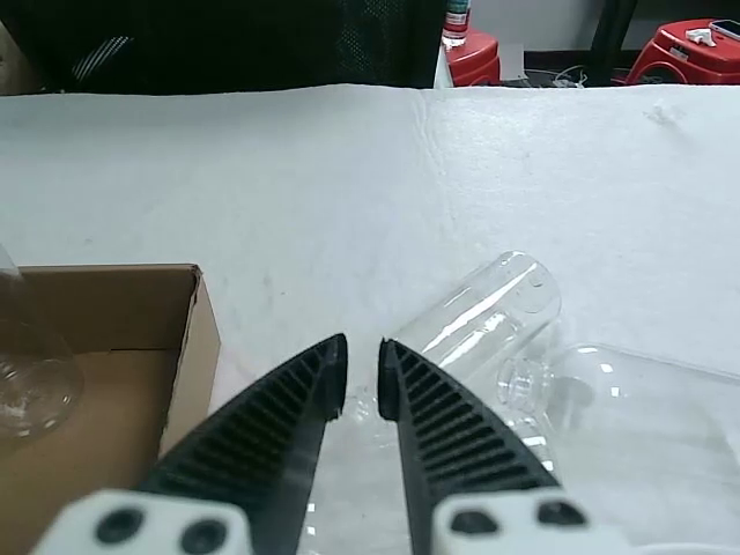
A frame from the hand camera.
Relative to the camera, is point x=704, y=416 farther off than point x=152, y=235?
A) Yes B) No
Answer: B
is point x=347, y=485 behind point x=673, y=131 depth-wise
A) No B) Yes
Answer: A
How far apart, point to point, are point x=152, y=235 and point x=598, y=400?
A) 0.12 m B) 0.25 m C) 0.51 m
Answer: B
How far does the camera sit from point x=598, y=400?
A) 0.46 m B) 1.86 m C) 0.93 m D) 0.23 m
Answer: D
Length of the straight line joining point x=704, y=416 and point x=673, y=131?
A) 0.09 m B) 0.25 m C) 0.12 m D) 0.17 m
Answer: B
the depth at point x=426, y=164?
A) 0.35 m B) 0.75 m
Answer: A
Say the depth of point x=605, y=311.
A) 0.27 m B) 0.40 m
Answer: A
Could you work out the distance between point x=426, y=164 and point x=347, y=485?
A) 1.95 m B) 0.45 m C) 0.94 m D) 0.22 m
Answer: D
